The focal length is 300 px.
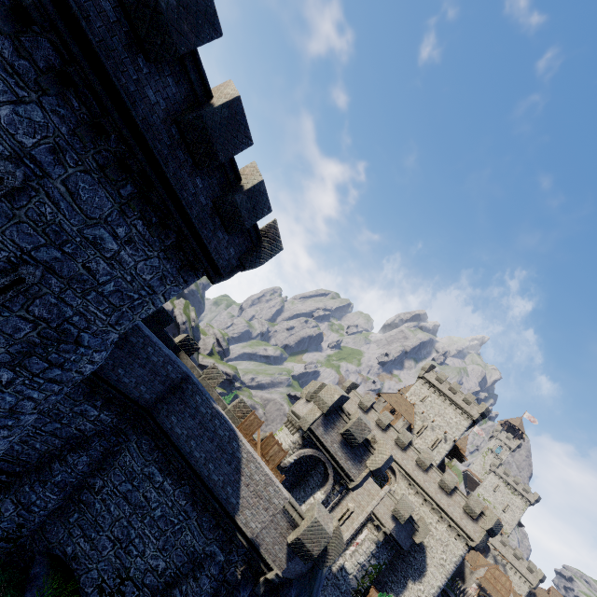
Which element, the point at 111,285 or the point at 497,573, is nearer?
the point at 111,285

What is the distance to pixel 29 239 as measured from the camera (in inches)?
295

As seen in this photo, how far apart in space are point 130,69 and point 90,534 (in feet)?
61.9

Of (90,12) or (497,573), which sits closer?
(90,12)

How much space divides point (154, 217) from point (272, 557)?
1676cm

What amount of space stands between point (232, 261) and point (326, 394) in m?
13.4

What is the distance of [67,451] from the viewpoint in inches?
551

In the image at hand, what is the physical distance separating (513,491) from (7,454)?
348 feet

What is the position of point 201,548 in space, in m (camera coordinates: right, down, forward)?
(-4.79, 12.38, 14.81)

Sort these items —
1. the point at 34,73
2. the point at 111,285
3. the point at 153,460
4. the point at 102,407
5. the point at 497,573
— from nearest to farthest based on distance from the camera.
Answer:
the point at 34,73
the point at 111,285
the point at 102,407
the point at 153,460
the point at 497,573

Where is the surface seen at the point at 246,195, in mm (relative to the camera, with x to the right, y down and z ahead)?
(-1703, -3391, 9820)

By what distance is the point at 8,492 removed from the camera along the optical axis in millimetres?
12820

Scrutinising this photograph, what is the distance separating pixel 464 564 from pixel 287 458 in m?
68.5

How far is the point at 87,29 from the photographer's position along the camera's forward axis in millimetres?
5785

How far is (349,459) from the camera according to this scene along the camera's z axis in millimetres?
20609

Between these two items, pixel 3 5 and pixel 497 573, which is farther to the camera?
pixel 497 573

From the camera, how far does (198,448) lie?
602 inches

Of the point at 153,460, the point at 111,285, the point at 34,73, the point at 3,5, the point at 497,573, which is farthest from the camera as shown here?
the point at 497,573

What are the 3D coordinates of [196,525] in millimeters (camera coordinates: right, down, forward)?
(-5122, 11390, 14969)

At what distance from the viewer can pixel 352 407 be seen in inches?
1571

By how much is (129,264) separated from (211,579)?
15350mm

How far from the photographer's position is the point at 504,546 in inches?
2739

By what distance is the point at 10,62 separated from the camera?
575cm
